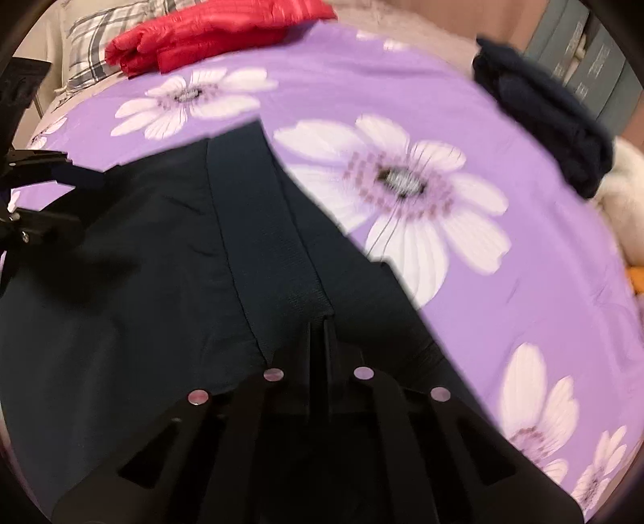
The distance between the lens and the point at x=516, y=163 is 228 millimetres.
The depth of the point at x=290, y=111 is 265 millimetres.
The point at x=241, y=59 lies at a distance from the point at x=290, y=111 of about 261 millimetres.
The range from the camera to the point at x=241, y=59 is 352 millimetres.
